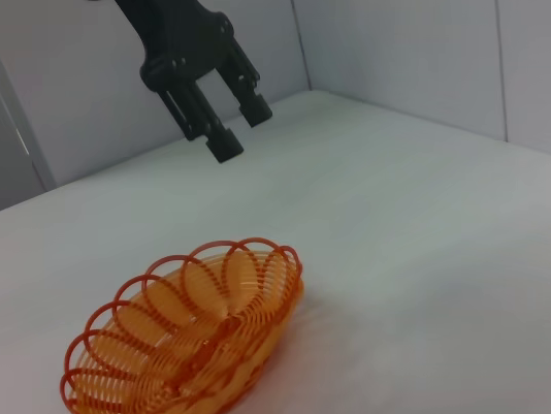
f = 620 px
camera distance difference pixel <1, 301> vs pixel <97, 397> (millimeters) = 191
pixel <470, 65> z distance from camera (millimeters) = 620
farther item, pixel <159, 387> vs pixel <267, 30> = pixel <267, 30>
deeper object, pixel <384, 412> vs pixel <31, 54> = pixel <31, 54>
